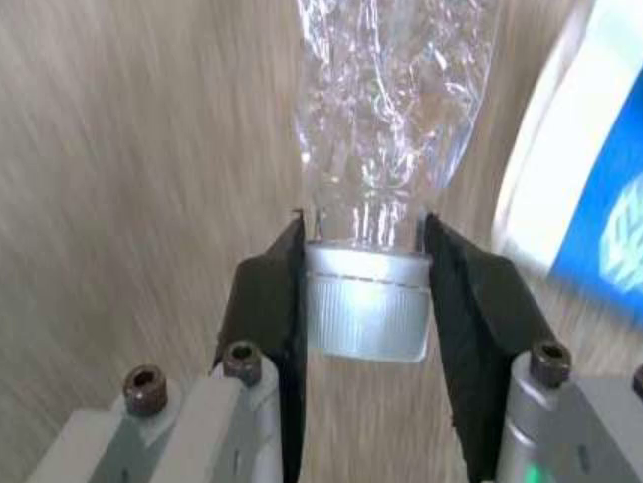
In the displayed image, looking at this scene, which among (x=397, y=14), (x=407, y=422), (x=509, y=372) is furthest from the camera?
(x=407, y=422)

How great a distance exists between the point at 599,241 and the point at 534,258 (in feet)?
0.08

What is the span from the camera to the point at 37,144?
0.23 m

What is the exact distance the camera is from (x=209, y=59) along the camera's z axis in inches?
9.32

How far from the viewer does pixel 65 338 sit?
20.6 cm

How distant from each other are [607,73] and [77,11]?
0.803 ft

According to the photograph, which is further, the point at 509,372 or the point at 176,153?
the point at 176,153

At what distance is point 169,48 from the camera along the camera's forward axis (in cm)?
23.8

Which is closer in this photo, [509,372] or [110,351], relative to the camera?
[509,372]

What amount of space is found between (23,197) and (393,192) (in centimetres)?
18.2

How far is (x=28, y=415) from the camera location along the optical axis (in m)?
0.20

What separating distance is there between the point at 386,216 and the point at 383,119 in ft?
0.06

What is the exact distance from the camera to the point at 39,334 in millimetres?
206

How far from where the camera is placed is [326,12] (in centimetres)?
12.6

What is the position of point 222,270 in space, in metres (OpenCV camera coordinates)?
(-0.044, 0.010, 0.212)

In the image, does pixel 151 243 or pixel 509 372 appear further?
pixel 151 243

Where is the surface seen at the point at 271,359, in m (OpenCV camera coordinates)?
(-0.009, 0.016, 0.088)

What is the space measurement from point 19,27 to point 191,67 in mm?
90

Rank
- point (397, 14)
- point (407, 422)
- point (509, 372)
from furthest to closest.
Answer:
point (407, 422) > point (397, 14) > point (509, 372)

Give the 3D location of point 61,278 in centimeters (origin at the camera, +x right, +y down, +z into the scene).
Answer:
(-11.5, 1.2, 21.2)

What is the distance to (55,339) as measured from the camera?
8.10 inches

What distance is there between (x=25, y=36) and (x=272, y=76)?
0.12 m

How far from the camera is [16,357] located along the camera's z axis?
204 millimetres
